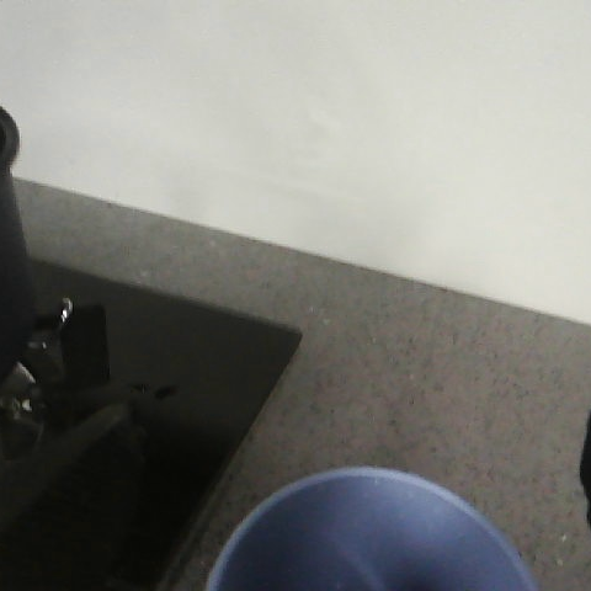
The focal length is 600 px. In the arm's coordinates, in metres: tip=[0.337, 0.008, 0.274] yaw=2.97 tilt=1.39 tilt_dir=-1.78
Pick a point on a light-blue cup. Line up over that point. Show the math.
Light-blue cup: at (349, 528)
Where the gripper would land: below the picture
Gap right in the picture ≈ 0.007 m
Gap up in the picture ≈ 0.043 m
Picture right, in the arm's axes = (cos(yaw), sin(yaw)) = (cos(2.97), sin(2.97)) = (-0.985, 0.171)
Picture up, in the arm's axes = (-sin(yaw), cos(yaw)) = (-0.171, -0.985)
Move = gap right * picture right + gap up * picture up = 0.007 * (-0.985, 0.171) + 0.043 * (-0.171, -0.985) = (-0.014, -0.041) m
New position = tip + move = (0.337, 0.008) + (-0.014, -0.041) = (0.323, -0.033) m
Length of the move = sqrt((-0.014)^2 + (-0.041)^2) = 0.043 m
Lined up already (within 0.02 m)? 0.043 >= 0.02, so no
